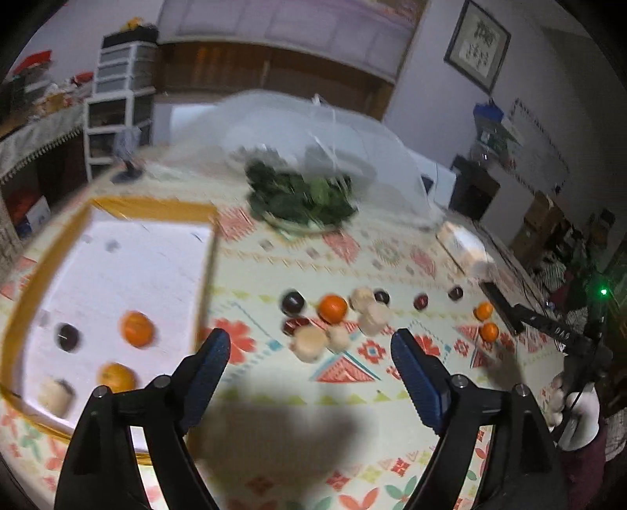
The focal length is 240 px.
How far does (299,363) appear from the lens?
232 millimetres

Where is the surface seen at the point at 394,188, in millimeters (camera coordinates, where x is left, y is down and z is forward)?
(-207, -193, 553)

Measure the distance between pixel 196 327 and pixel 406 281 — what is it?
33.4 centimetres

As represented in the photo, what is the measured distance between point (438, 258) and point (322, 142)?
41.0 cm

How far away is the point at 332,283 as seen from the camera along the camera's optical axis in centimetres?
33.6

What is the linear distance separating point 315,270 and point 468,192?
5.224 ft

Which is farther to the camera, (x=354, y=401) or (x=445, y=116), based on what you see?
(x=445, y=116)

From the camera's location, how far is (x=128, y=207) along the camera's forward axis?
0.925 ft

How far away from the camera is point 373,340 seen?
28.0 centimetres

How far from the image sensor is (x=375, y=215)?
21.17 inches

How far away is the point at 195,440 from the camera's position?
14.4cm

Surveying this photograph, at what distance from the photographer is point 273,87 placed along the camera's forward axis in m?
1.196

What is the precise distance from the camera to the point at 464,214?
1.473 metres

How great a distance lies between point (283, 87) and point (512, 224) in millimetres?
2553

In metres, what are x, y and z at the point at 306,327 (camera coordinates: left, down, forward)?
(0.005, 0.062, 0.238)

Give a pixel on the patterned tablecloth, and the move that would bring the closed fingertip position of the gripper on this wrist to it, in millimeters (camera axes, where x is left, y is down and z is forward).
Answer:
[274, 271], offset (49, -28, 189)

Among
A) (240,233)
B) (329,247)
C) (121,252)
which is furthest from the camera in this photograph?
(329,247)

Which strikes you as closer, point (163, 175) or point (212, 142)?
point (163, 175)
